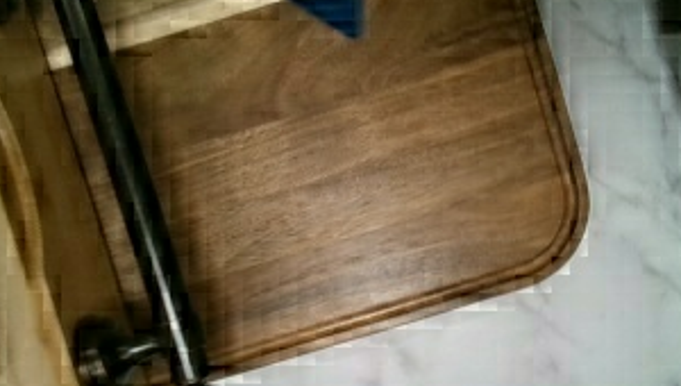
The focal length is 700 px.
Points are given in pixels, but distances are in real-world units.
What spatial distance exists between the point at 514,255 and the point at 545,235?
2.4cm

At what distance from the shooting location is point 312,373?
0.47 meters

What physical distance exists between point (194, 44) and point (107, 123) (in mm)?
98

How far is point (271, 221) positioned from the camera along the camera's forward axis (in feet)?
1.52

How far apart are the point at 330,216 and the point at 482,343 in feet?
0.43

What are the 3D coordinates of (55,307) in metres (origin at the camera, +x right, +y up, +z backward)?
(-0.148, -0.060, -0.371)

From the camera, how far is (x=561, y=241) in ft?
1.46

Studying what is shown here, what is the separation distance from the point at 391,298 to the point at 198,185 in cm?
14.7

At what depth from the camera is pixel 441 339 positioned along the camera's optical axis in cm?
46.4

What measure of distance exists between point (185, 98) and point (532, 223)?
0.792ft

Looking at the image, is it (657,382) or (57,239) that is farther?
(657,382)

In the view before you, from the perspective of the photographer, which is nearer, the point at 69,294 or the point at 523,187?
the point at 69,294

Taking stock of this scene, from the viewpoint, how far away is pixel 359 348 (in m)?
0.47

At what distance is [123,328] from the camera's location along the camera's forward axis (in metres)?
0.45

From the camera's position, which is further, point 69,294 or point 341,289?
point 341,289

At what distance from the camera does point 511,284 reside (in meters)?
0.45

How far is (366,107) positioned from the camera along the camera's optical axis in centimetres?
45.9

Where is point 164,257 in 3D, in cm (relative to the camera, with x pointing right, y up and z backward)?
(-9.8, -3.6, -39.4)

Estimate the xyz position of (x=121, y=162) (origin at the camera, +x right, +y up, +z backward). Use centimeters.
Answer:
(-12.2, 1.7, -39.7)

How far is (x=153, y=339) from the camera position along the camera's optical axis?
0.40 m

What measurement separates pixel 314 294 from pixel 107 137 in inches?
6.31
